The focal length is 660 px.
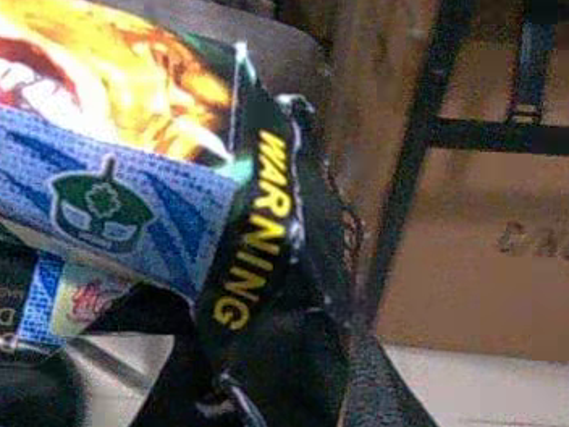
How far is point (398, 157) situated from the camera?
2.125 ft

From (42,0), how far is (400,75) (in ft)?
2.407

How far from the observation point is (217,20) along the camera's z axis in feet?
2.915

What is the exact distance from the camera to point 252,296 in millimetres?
60

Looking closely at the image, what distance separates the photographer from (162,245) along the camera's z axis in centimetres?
6.0

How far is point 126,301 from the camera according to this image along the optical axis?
0.260ft

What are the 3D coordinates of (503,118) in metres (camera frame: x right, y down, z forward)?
(0.216, -0.093, 0.686)

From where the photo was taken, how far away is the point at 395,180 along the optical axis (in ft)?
2.144

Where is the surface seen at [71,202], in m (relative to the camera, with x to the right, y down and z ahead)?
(-0.020, -0.001, 0.060)

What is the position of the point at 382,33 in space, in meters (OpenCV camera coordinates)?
(0.127, -0.236, 0.900)

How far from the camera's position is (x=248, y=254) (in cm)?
5.9

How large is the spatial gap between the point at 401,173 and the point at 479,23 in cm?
15.2

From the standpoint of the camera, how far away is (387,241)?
2.253 ft

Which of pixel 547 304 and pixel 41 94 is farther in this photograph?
pixel 547 304

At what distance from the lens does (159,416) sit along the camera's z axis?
0.068 meters

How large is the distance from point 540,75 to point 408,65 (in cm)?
16.7

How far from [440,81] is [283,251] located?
1.839 ft

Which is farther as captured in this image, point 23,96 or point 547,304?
point 547,304

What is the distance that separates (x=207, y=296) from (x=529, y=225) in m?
0.836

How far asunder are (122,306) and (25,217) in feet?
0.069
